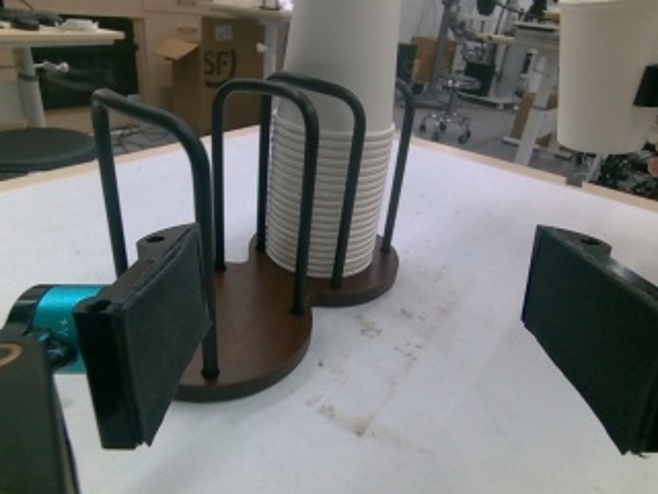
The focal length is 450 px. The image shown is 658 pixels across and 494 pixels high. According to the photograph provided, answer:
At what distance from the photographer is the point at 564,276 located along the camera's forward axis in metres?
0.091

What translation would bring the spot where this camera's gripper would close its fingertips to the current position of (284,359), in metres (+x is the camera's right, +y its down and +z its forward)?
(-0.031, 0.049, 0.107)

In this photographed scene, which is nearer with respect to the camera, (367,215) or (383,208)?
(367,215)

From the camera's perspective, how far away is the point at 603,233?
447 mm

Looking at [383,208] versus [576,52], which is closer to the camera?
[576,52]

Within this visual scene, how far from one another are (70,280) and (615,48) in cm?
35.9

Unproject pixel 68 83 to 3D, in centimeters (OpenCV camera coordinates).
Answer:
(-140.9, -88.7, 237.2)

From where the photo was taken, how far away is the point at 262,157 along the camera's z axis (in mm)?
276

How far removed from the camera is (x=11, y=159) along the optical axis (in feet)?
3.265

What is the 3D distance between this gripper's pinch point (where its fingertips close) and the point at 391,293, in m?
0.194

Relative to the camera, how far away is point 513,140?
375.6 centimetres

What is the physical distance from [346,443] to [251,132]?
53.4 cm

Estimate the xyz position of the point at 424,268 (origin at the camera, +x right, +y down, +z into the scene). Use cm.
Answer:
(7.2, 1.6, 33.8)

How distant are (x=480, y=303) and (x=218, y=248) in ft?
0.580

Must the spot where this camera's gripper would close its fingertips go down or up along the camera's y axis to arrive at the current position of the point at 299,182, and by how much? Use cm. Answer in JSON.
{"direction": "up", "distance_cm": 4.4}

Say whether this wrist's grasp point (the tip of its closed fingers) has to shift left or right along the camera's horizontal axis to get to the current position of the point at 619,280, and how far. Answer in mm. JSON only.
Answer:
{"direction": "right", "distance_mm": 41}

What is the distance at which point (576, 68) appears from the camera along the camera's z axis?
284mm

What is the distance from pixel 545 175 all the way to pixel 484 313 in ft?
1.329

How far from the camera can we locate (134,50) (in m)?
2.604

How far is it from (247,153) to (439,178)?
238 millimetres

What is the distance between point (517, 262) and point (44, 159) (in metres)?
1.064

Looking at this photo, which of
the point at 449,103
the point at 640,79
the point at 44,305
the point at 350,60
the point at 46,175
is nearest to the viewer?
the point at 44,305

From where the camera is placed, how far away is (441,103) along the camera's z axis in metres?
4.266

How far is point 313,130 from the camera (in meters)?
0.207

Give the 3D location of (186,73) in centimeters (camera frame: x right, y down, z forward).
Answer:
(-85.6, -104.2, 264.1)

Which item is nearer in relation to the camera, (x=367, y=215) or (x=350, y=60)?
(x=350, y=60)

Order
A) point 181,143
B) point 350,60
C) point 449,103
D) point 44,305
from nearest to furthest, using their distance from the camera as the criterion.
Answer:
point 44,305 → point 181,143 → point 350,60 → point 449,103
